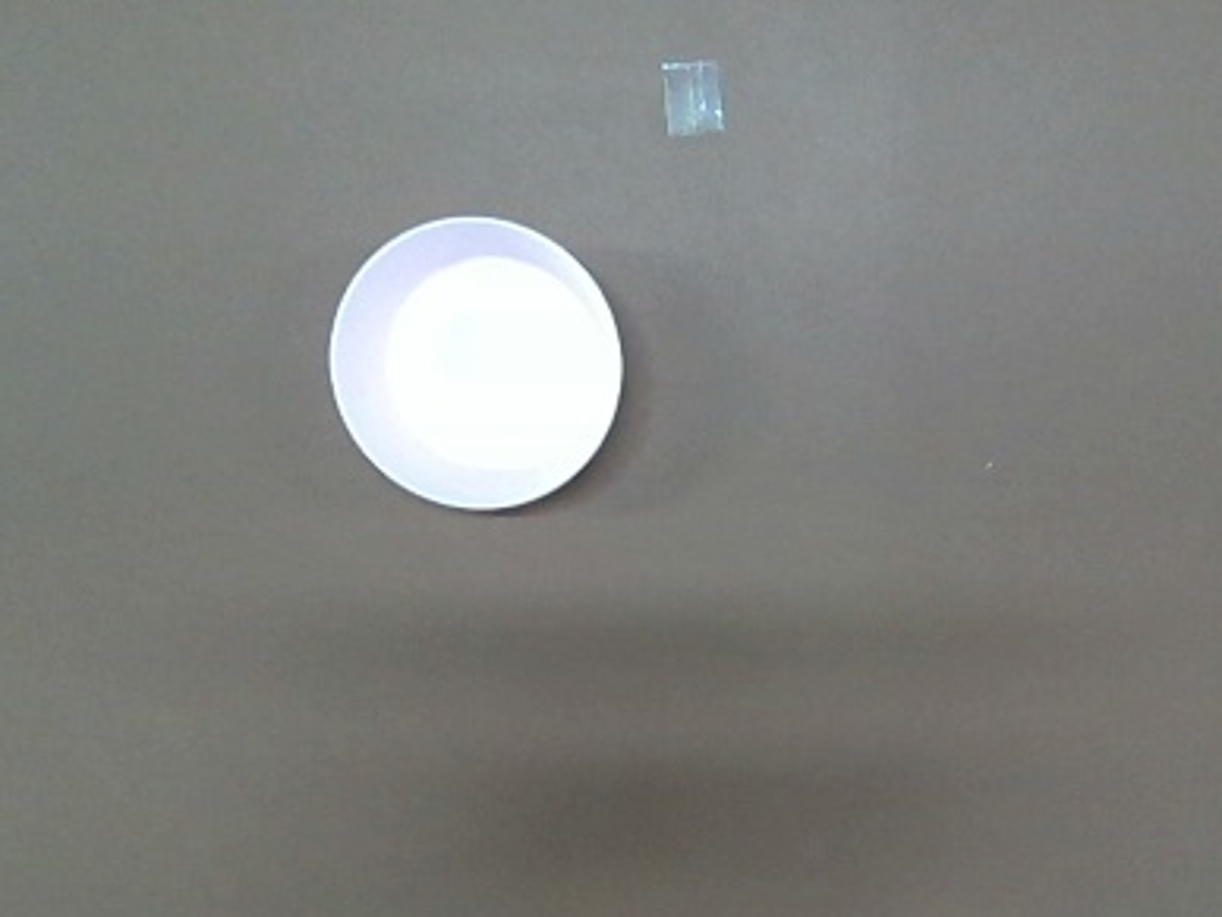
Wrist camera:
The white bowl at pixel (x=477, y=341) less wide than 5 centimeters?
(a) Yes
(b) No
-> b
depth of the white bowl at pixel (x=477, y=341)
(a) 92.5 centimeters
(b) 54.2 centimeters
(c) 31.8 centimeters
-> b
